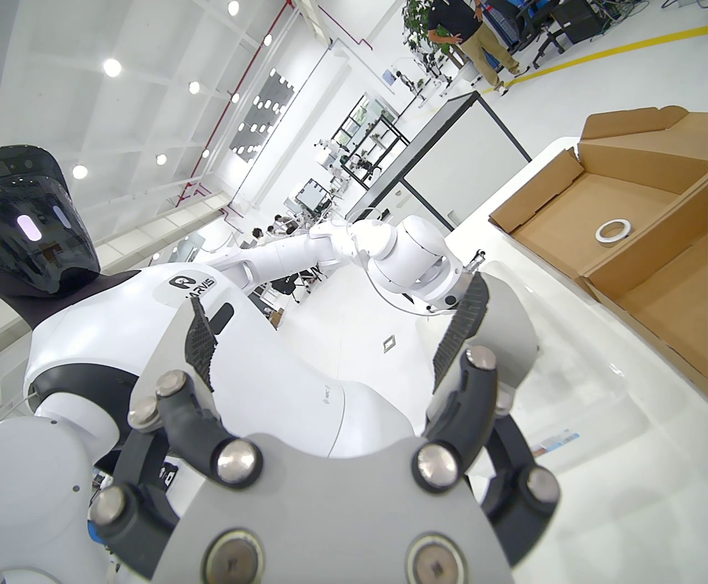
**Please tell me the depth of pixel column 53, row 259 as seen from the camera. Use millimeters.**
Maybe 365 mm.

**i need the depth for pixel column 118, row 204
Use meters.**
I'd say 4.572 m.

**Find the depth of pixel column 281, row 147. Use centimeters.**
The depth is 558.3 cm.

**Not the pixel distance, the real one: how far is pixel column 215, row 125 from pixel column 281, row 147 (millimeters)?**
They're about 1366 mm apart.

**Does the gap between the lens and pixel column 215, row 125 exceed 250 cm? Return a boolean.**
true

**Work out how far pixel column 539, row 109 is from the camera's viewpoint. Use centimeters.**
The depth is 233.7 cm.

